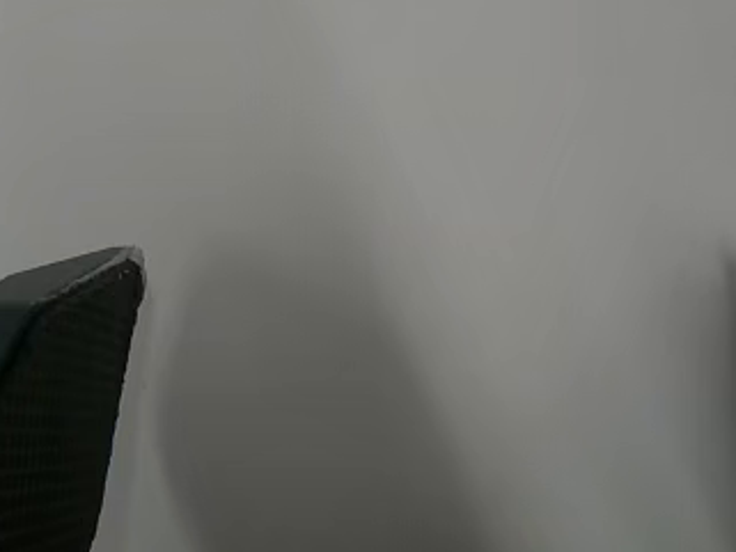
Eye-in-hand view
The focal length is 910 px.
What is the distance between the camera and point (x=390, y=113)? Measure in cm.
Around 11.7 centimeters.
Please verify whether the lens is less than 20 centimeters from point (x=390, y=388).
yes
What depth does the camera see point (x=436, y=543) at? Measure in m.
It's about 0.099 meters away.
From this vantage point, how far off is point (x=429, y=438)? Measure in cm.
Depth: 10.3 centimeters.
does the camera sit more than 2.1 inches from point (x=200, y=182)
yes
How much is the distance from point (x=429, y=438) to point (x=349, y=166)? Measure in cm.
The distance is about 3.5 centimeters.
